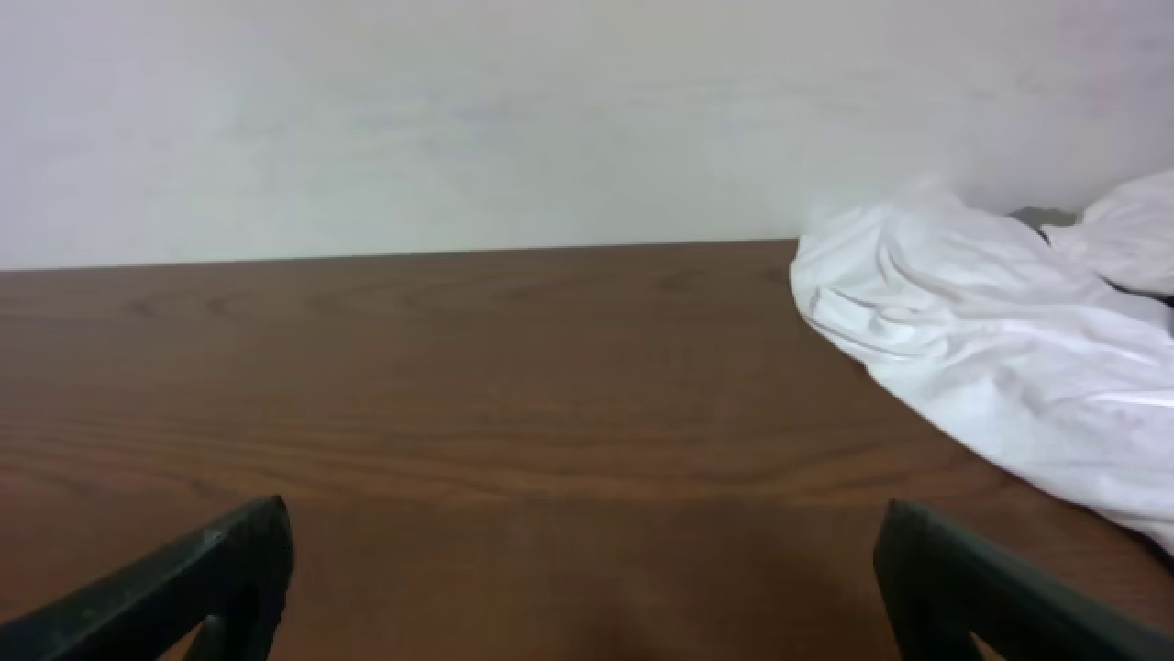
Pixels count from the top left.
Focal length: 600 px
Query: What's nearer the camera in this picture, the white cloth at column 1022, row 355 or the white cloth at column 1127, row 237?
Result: Of the white cloth at column 1022, row 355 and the white cloth at column 1127, row 237, the lower depth value goes to the white cloth at column 1022, row 355.
